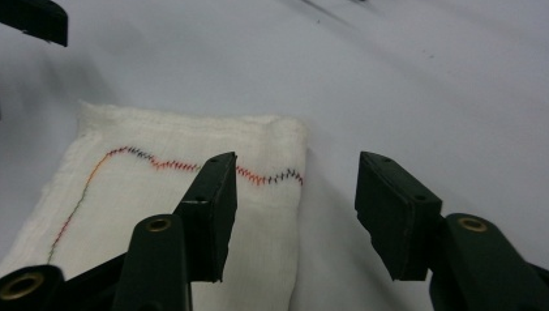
### Is the point at (417,195) located more distant from the camera compared to the point at (446,212)?
No

### I wonder if the point at (269,109) is further away from the camera than the point at (441,263).
Yes

### Of the two, the point at (419,82) and the point at (502,217), which is closest to the camera?
The point at (502,217)

### If you stretched a string from the point at (417,195) straight to the point at (232,84), how long would it be? In cm, please. Roughly is fine.
14 centimetres

